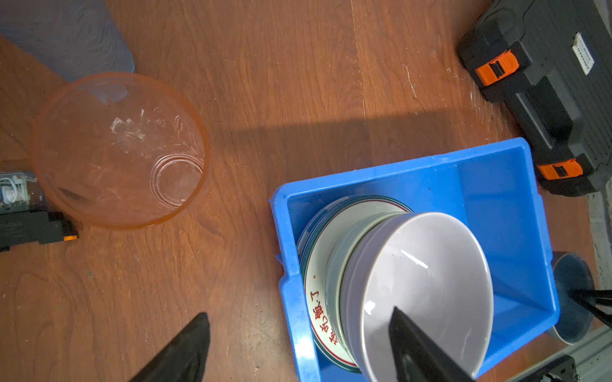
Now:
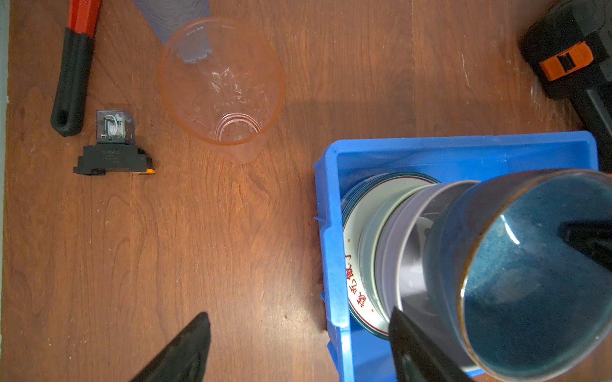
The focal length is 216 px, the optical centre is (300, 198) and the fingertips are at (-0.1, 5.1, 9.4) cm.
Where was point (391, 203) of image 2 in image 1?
[355, 234]
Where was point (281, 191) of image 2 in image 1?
[237, 231]
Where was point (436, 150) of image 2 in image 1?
[391, 176]
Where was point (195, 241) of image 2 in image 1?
[140, 306]
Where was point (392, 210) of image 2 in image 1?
[357, 242]
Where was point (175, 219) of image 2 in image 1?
[111, 286]
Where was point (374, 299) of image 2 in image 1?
[340, 335]
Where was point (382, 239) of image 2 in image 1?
[347, 274]
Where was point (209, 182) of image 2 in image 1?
[150, 236]
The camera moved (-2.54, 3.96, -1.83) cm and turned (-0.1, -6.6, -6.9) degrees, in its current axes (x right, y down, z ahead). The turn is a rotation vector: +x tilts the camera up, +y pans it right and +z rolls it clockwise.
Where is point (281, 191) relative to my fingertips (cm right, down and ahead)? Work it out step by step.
Match in image 1: (237, 231)
Lens distortion: small, but non-square pixels can throw off triangulation
Depth by eye ≈ 29.4 cm
Right of the camera = (x − centre x) × depth / focal length = (281 − 300) × 29.4 / 216 = -2.6 cm
Down from the camera = (y − centre y) × depth / focal length = (191 − 198) × 29.4 / 216 = -1.0 cm
From the fingertips = (right, down, depth) − fingertips = (-2.6, -1.0, 29.4) − (-0.1, 5.1, 9.4) = (-2.5, -6.1, 20.0) cm
Would closing now pinch that exact spot? no
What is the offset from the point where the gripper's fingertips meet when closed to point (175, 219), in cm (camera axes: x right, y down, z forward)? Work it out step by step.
Match in image 1: (111, 286)
Lens distortion: small, but non-square pixels can throw off triangulation
Depth by eye ≈ 26.9 cm
Right of the camera ≈ -15.7 cm
Down from the camera ≈ 2.3 cm
From the fingertips = (right, down, depth) − fingertips = (-15.7, 2.3, 26.9) − (-0.1, 5.1, 9.4) = (-15.6, -2.8, 17.5) cm
Would closing now pinch that exact spot? no
